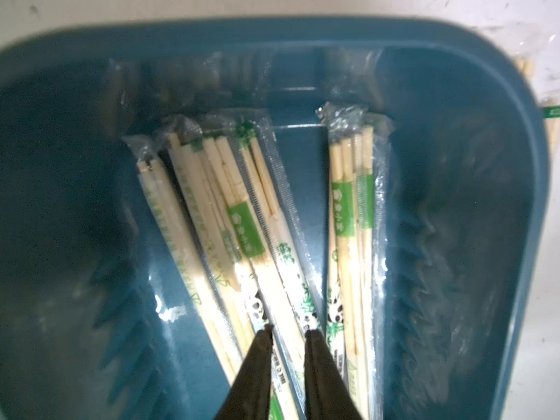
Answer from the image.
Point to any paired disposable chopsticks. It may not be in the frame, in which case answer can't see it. (x=263, y=275)
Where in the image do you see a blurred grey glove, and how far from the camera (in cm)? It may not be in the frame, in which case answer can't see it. can't see it
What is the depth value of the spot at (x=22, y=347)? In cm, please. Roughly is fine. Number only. 7
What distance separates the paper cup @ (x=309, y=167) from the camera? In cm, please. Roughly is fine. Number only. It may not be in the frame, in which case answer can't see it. can't see it
